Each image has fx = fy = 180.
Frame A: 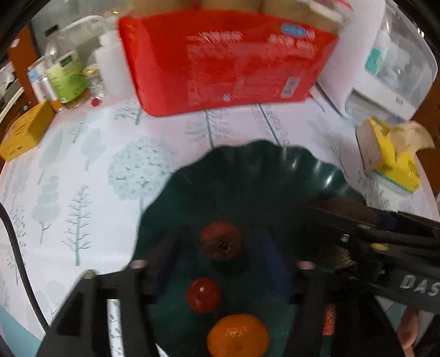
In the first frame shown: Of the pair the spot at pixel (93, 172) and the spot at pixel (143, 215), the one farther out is the spot at pixel (93, 172).
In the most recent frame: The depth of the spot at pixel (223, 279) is five inches.
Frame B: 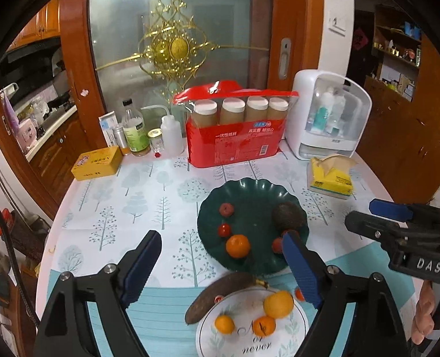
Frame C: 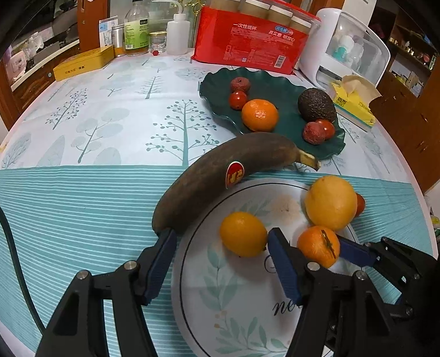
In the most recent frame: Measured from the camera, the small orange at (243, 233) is four inches away.
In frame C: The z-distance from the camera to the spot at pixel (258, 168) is six inches.
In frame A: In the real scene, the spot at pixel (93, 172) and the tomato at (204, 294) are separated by seven inches, point to point.
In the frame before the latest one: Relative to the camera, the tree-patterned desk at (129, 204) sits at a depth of sixteen inches.
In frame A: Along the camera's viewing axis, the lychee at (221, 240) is five inches out.
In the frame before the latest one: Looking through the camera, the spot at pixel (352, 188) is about fifteen inches away.
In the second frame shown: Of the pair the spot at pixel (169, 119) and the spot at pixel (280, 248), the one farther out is the spot at pixel (169, 119).
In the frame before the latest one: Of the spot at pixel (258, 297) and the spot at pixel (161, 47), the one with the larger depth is the spot at pixel (161, 47).
